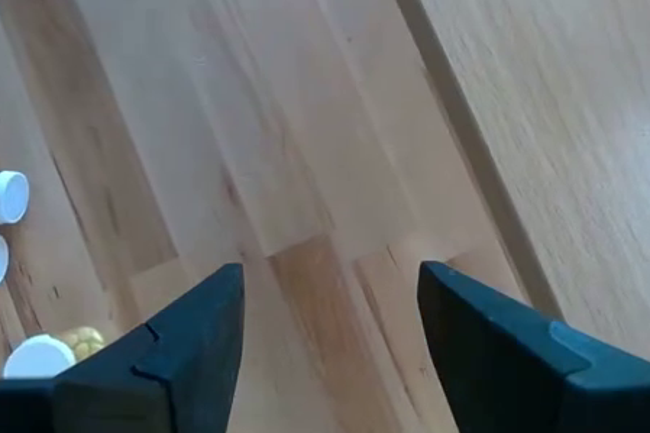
How far do the arm's fingertips sit from the white cap seen at 10,193?
a: 2.3 in
b: 4.3 in
c: 1.3 in
d: 7.8 in
d
